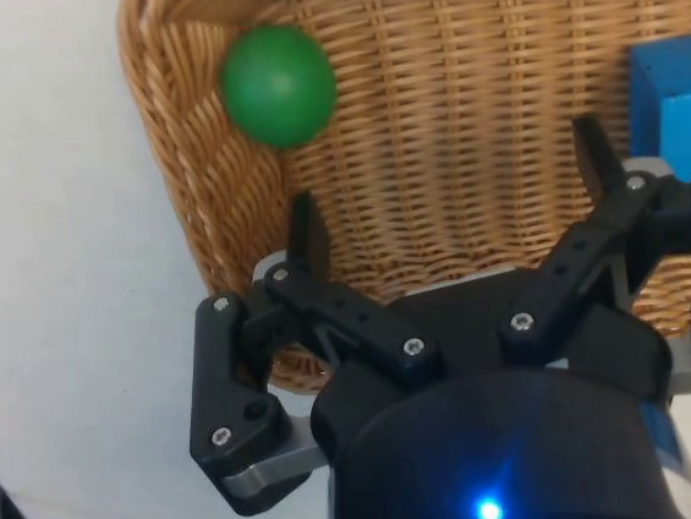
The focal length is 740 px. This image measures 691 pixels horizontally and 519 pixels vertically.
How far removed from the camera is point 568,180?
32.0cm

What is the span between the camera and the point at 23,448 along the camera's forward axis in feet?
1.563

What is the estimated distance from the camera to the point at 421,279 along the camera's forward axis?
1.149 feet

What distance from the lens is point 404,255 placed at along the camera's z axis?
350mm

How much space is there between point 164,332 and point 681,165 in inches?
10.71

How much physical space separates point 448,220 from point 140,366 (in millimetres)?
202

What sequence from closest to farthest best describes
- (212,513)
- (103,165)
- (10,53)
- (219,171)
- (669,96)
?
(669,96) → (219,171) → (10,53) → (103,165) → (212,513)

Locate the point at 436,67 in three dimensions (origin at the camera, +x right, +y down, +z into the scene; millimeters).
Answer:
(36, -75, 295)

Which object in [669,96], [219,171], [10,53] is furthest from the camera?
[10,53]

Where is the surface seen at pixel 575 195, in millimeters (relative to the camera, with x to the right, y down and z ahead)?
(100, -28, 325)

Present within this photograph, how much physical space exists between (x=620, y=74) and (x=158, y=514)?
1.318 feet

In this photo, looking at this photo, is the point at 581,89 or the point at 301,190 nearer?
the point at 581,89

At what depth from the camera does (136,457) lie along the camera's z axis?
47.3cm

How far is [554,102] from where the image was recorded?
300 mm

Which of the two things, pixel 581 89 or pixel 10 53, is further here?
pixel 10 53

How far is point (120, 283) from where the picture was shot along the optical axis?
0.389 meters

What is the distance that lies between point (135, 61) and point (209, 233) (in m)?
0.069

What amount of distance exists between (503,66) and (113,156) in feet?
0.583

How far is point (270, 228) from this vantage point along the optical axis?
323 mm

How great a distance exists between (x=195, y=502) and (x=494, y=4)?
14.56 inches

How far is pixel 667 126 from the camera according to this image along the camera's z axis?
0.816 ft

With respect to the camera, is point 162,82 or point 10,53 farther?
point 10,53

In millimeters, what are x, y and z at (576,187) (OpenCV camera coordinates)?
(100, -31, 321)
